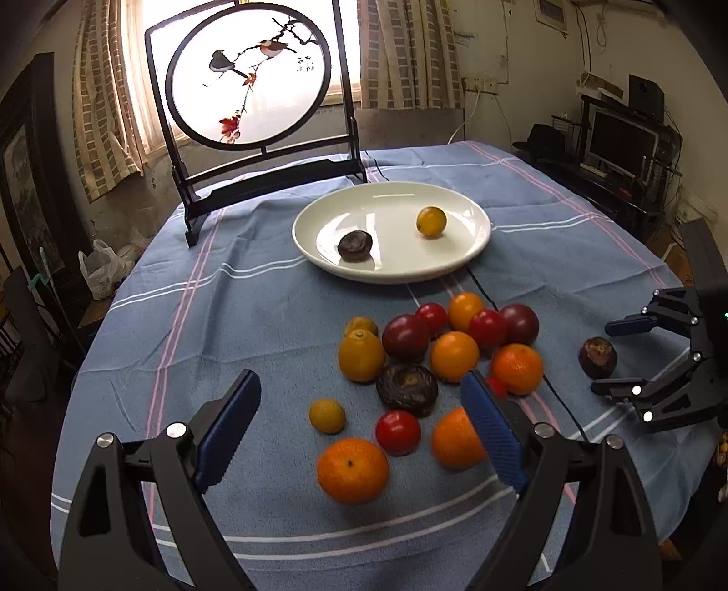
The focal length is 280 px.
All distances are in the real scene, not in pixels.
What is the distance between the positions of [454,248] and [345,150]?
996 millimetres

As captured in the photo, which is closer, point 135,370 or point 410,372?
point 410,372

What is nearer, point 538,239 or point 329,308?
point 329,308

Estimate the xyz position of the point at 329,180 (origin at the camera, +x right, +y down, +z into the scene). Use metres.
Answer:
(-0.067, -0.259, 0.570)

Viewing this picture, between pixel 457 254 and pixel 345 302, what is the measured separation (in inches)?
5.65

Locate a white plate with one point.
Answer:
[391, 267]

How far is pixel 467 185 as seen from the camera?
19.40 inches

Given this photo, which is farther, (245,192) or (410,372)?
(245,192)

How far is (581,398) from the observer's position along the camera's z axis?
16.8 centimetres

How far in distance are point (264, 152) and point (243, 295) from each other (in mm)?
302

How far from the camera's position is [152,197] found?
3.221 ft

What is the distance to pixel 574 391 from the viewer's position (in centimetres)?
17.5

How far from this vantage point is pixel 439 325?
0.234m

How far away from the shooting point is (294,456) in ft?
0.569

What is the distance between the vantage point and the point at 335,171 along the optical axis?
50.5cm

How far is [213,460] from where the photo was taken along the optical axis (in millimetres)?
64

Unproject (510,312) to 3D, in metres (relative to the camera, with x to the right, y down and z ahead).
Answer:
(0.127, 0.011, 0.211)

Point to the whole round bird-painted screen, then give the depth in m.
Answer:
(248, 74), 0.338 m

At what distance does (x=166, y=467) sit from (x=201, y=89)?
1.757ft
